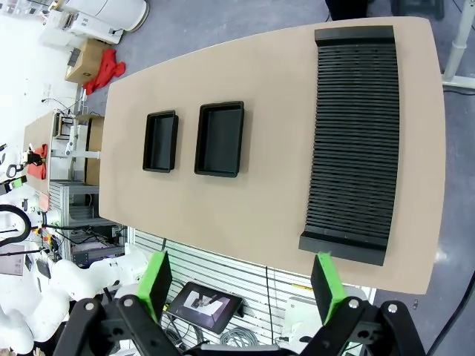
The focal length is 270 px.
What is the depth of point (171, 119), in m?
0.804
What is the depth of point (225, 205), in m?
0.690
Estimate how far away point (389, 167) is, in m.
0.452
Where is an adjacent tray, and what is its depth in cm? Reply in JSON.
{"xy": [221, 120], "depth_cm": 69.9}
